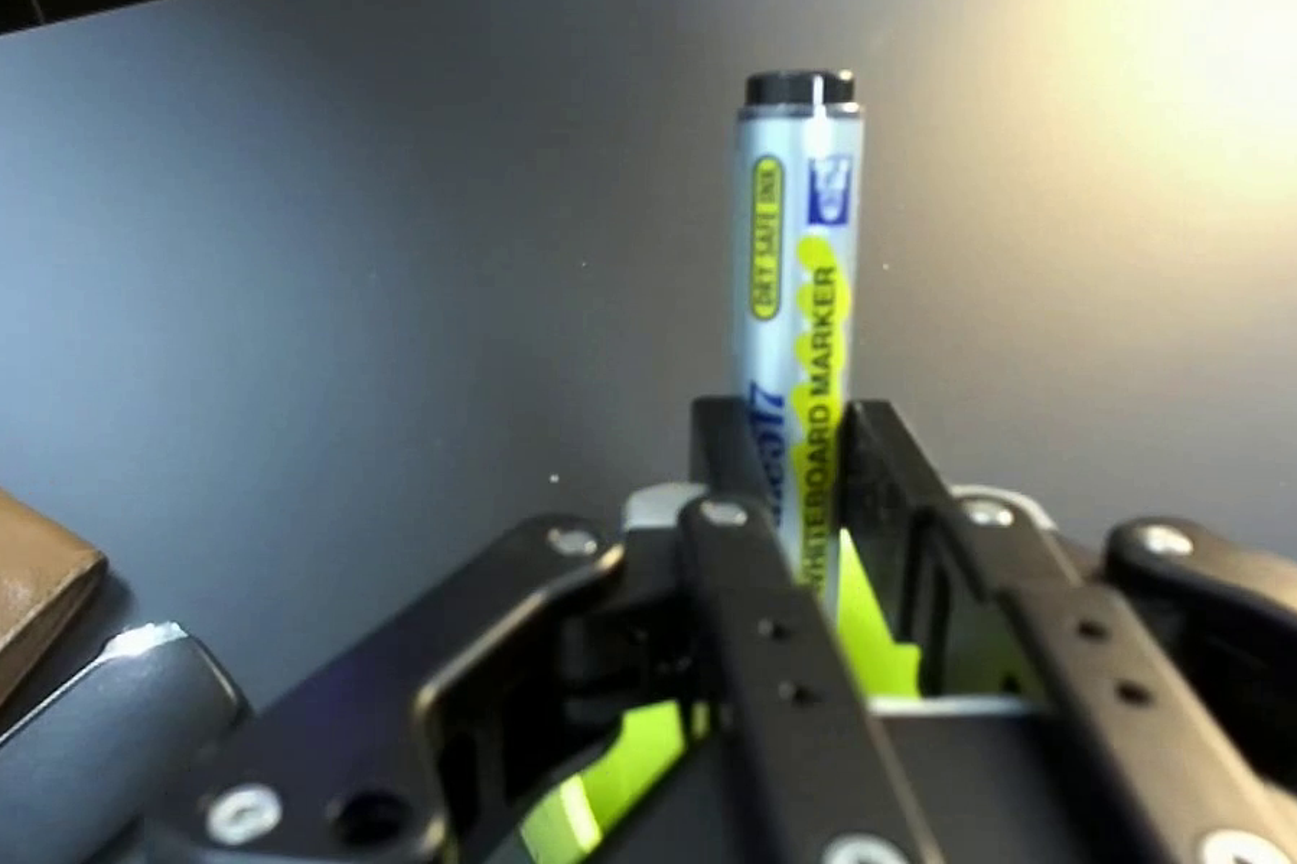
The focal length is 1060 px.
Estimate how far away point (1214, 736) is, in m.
0.082
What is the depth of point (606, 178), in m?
0.368
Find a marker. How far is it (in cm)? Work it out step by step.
Pixel: (801, 116)
Opposite edges: (737, 336), (849, 342)
Span in pixels = √((849 − 737)² + (342 − 336)²) = 112 px
True span ≈ 1.8 cm
Depth = focal length × true span ÷ span in pixels = 1060 × 1.8 ÷ 112 = 17.0 cm
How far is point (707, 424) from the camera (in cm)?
15.7
